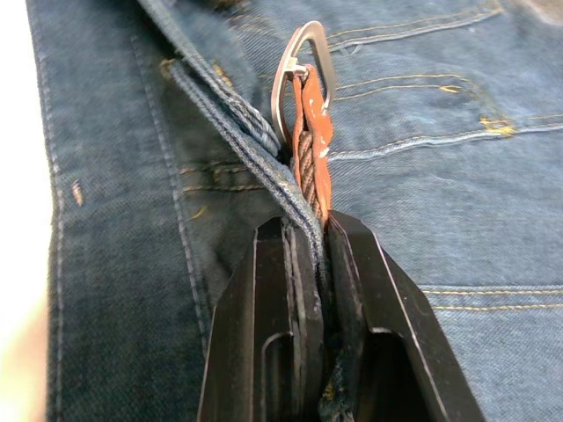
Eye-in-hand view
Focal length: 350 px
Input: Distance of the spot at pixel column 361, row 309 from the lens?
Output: approx. 6.3 cm
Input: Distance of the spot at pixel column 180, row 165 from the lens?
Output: approx. 12.4 cm
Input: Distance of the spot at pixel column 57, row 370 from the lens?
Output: approx. 9.4 cm
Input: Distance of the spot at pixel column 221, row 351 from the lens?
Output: approx. 5.8 cm
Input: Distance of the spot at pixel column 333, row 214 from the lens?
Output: approx. 8.8 cm
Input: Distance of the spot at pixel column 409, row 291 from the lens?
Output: approx. 6.7 cm
